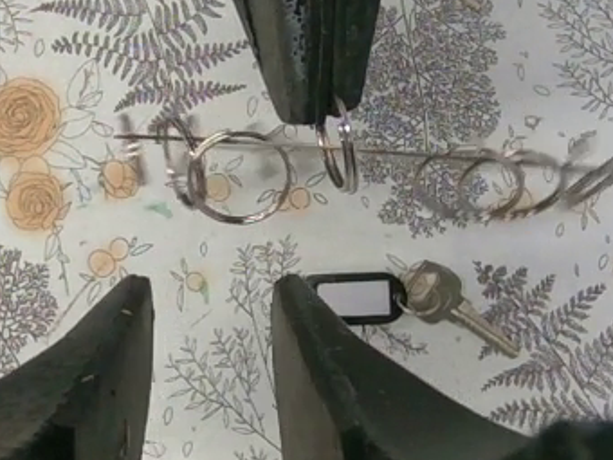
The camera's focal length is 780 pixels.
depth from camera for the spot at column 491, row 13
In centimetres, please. About 37.1 cm.
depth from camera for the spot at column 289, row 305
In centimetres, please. About 12.8 cm.
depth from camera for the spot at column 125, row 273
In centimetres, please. About 33.6 cm.
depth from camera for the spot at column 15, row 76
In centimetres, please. About 35.2 cm.
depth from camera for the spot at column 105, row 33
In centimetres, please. About 35.9 cm.
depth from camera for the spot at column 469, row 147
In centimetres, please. About 35.7 cm.
